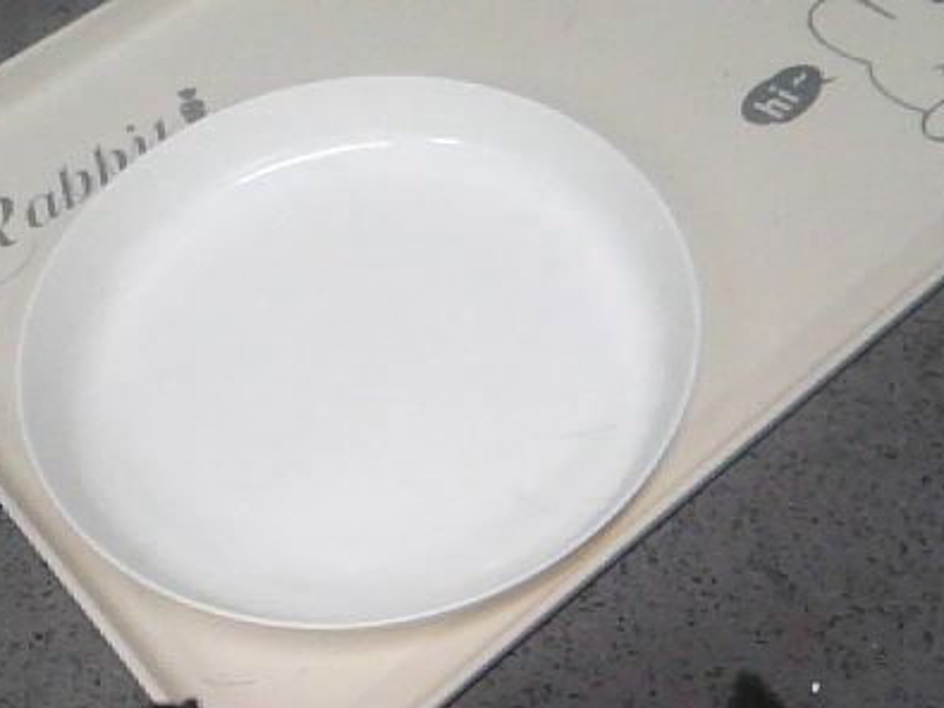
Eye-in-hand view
1. Planning a pinch grasp on the plate near <359, 352>: how wide is it?
about 183 mm
2. How far off is the tray near <837, 149> from whoever took this picture?
about 360 mm
3. What is the depth value of the plate near <359, 352>?
about 334 mm
